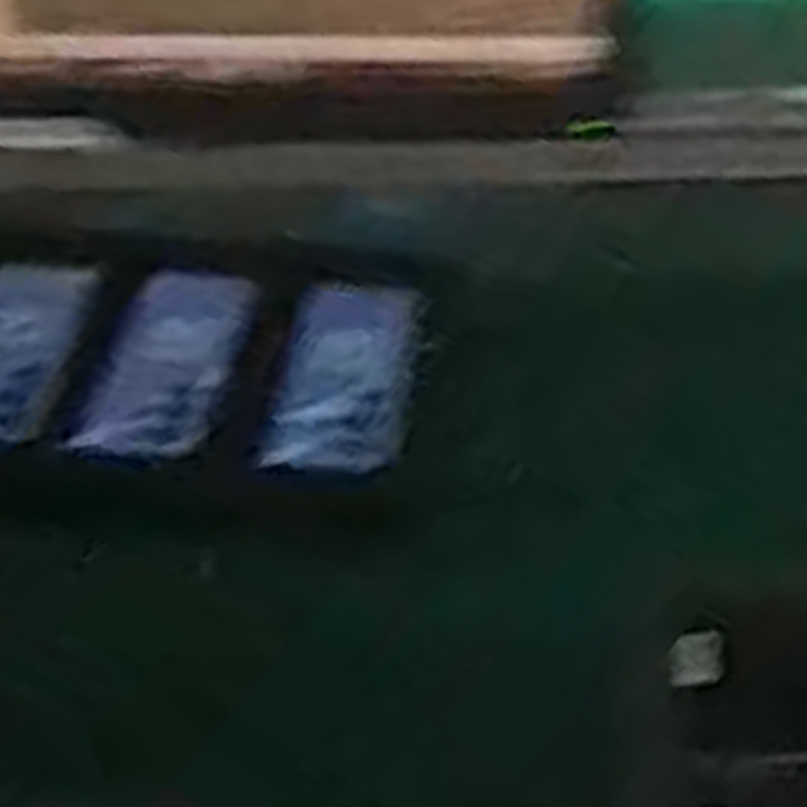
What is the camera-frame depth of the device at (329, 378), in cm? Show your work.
Edge pixels: (357, 284), (325, 474)
True size across the view ~ 13.4 cm
Apparent size = sqrt((357 - 325)**2 + (474 - 284)**2) = 193 px
Focal length ~ 1720 px
Depth = focal length * true size / apparent size = 1720 * 13.4 / 193 = 119.4 cm
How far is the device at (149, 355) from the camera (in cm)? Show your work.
Edge pixels: (204, 273), (128, 459)
True size across the view ~ 13.8 cm
Apparent size = sqrt((204 - 128)**2 + (459 - 273)**2) = 201 px
Depth = focal length * true size / apparent size = 1720 * 13.8 / 201 = 118.1 cm
